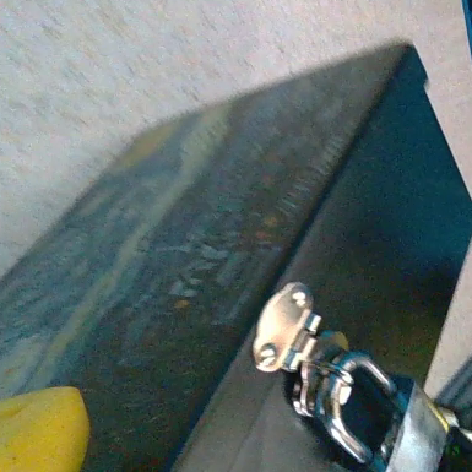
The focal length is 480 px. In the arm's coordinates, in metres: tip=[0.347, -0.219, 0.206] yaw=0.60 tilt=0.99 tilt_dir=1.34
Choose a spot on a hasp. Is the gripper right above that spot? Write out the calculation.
Hasp: at (286, 326)
Going straight down, the gripper lands at: (230, 400)
Error right in the image ≈ 0.016 m
Error up in the image ≈ 0.016 m
Image right, in the arm's axes = (cos(yaw), sin(yaw)) = (cos(0.60), sin(0.60)) = (0.825, 0.565)
Image up, in the arm's axes = (-sin(yaw), cos(yaw)) = (-0.565, 0.825)
Move = error right * image right + error up * image up = 0.016 * (0.825, 0.565) + 0.016 * (-0.565, 0.825) = (0.004, 0.022) m
New position = tip + move = (0.347, -0.219) + (0.004, 0.022) = (0.351, -0.197) m
Distance to move = sqrt(0.004^2 + 0.022^2) = 0.022 m
Lined up (within 0.02 m)? 0.022 >= 0.02, so no
